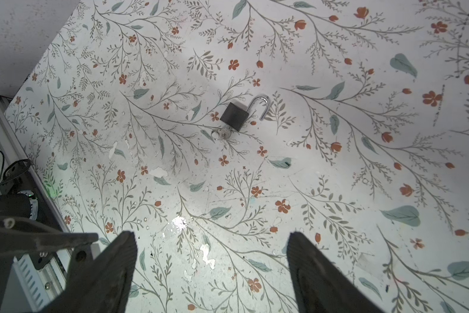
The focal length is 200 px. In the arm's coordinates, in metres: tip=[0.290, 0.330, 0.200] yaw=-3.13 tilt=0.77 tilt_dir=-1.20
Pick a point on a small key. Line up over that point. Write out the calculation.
Small key: pixel (224, 133)
Where the gripper would land: (255, 203)
Offset right in the picture ≈ -0.038 m
Offset up in the picture ≈ 0.089 m
Picture right, in the arm's axes = (cos(yaw), sin(yaw)) = (cos(-3.13), sin(-3.13)) = (-1.000, -0.012)
Picture up, in the arm's axes = (-sin(yaw), cos(yaw)) = (0.012, -1.000)
Move = offset right × picture right + offset up × picture up = -0.038 × (-1.000, -0.012) + 0.089 × (0.012, -1.000) = (0.039, -0.089) m
Goal = tip + move = (0.290, 0.330) + (0.039, -0.089) = (0.329, 0.241) m
Distance to move = √(0.039² + (-0.089)²) = 0.097 m
Lined up already (within 0.02 m)? 0.097 ≥ 0.02, so no
